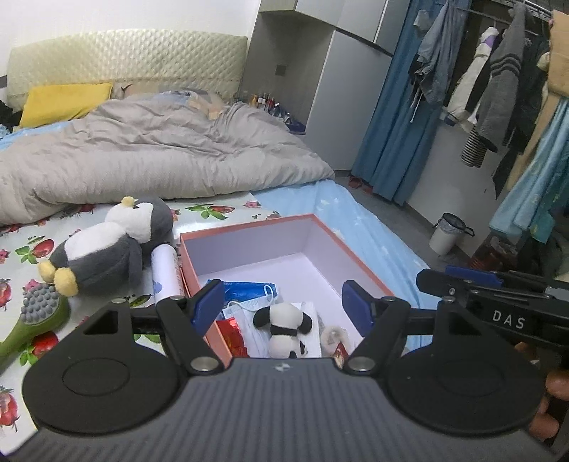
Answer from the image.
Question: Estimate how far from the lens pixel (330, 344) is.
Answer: 42.5 centimetres

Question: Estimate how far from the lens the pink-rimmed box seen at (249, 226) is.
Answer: 53.2 centimetres

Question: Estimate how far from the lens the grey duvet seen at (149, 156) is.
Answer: 67.6 centimetres

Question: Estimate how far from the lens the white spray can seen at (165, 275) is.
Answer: 44.5 centimetres

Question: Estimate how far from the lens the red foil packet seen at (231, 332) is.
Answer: 40.6 centimetres

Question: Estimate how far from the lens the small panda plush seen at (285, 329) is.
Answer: 39.5 centimetres

